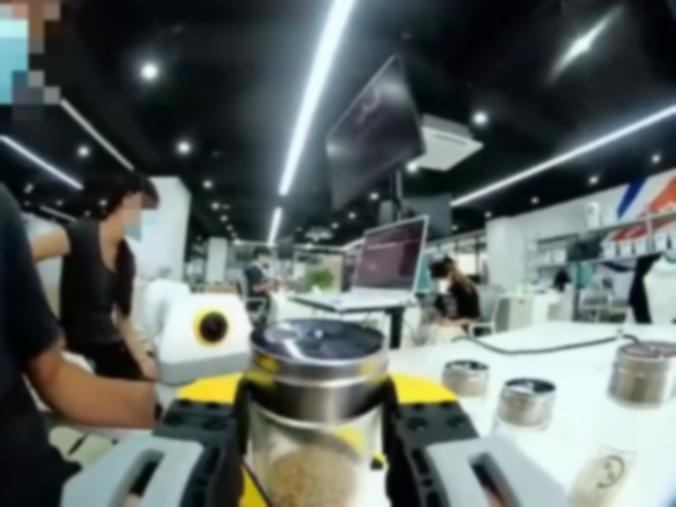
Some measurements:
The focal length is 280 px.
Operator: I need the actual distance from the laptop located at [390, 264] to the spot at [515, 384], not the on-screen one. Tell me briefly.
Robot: They're about 72.2 centimeters apart.
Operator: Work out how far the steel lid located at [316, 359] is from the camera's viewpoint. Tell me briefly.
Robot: Maybe 8.6 centimeters.
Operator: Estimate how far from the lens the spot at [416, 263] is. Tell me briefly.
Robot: 76.2 centimeters.
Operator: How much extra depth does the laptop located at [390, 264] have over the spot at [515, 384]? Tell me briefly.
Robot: Around 71.9 centimeters deeper.
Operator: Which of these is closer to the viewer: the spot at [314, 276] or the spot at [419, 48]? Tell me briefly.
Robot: The spot at [419, 48], I think.
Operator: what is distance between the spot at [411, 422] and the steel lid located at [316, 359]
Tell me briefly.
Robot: Roughly 3.7 centimeters in a straight line.
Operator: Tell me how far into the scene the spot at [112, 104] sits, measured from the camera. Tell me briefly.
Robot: Estimated at 239.4 centimeters.
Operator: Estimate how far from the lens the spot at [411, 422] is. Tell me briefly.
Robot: About 7.1 centimeters from the camera.
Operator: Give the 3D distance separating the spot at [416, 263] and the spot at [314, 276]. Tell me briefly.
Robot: roughly 255.9 centimeters
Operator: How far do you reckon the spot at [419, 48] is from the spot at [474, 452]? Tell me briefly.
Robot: Around 291.2 centimeters, point to point.
